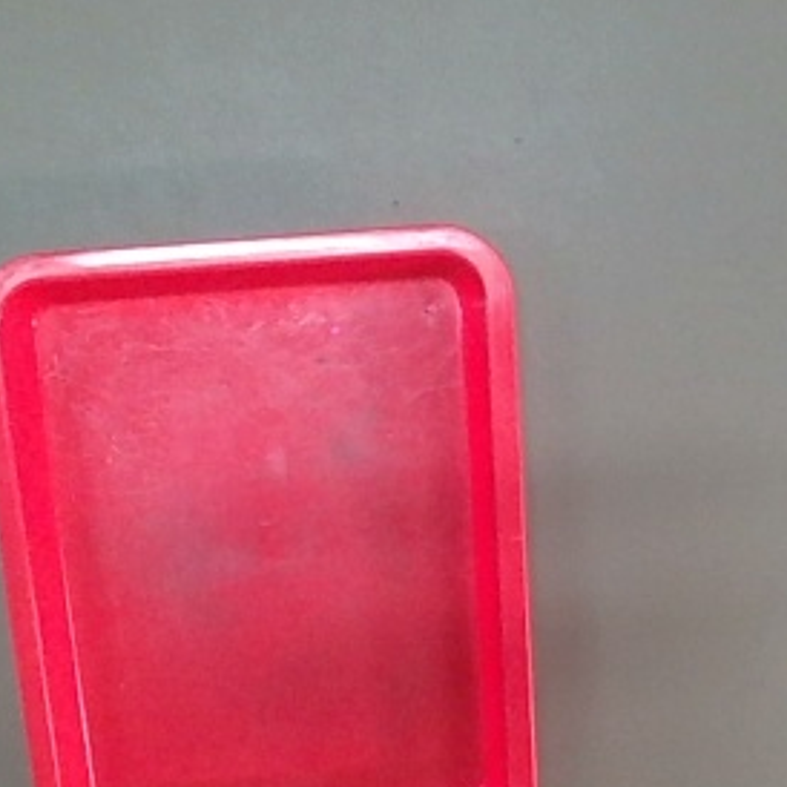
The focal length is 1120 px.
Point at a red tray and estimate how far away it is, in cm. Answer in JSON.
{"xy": [257, 440], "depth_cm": 58.0}
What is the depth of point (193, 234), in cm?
55.9
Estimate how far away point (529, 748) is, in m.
0.593
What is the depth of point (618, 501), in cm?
59.1
